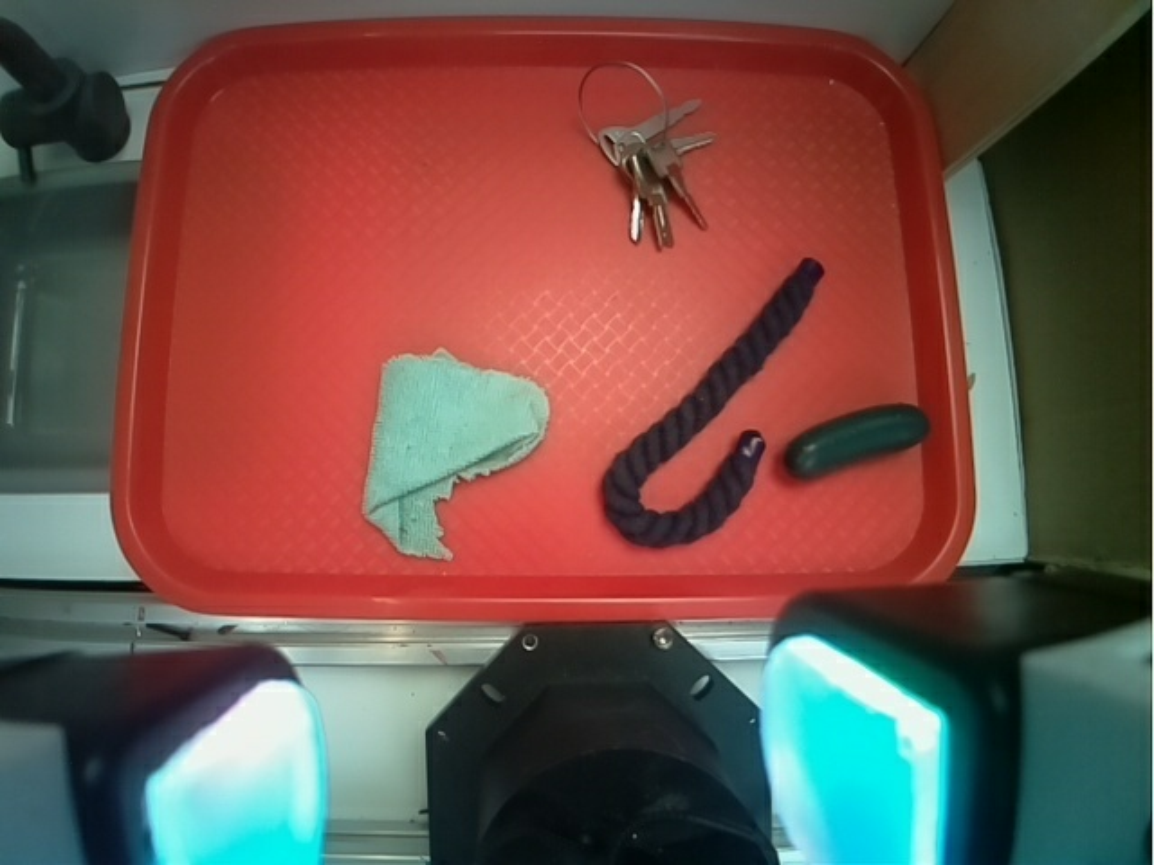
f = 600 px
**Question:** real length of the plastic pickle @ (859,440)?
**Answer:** ~7.7 cm

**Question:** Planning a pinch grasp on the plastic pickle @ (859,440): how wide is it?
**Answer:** ~2.4 cm

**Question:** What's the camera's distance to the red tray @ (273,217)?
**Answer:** ~30.7 cm

